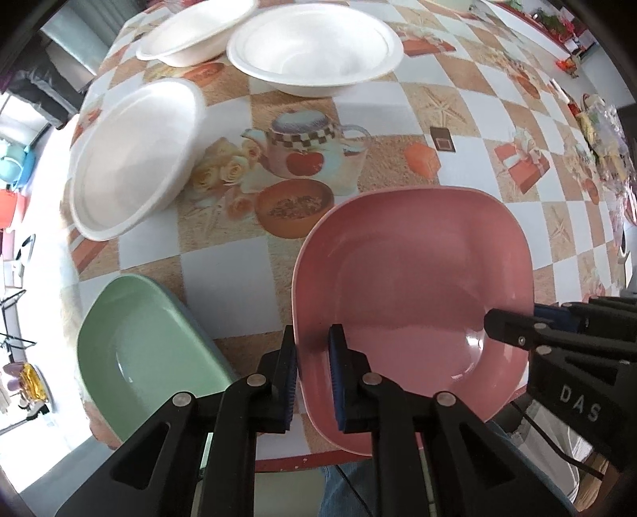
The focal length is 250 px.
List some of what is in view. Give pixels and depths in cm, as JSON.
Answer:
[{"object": "table", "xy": [223, 286], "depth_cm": 17.2}, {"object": "pink plate", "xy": [414, 286], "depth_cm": 13.6}, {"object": "green plate", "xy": [143, 346], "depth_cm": 16.4}]

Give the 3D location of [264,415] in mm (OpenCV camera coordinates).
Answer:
(-15, 45, 66)

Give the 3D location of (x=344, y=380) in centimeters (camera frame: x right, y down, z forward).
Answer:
(1.0, 3.8, 7.9)

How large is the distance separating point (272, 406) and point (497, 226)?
0.468ft

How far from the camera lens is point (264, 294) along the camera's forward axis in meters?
0.171

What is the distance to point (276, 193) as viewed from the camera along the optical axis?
6.87 inches

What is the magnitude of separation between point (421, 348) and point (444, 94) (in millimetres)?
243

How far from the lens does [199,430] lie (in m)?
0.061

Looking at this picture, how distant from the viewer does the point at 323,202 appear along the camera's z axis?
0.572 feet

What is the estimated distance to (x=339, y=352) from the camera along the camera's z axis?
96 millimetres

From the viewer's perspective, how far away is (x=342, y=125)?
6.95 inches

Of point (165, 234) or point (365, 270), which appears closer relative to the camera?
point (365, 270)

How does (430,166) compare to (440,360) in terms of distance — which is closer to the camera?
(440,360)

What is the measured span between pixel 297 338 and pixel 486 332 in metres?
0.127

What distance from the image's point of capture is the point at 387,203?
117 mm

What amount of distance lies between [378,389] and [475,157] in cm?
22.0

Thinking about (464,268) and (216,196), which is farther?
(216,196)

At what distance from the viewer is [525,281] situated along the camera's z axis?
10.6cm
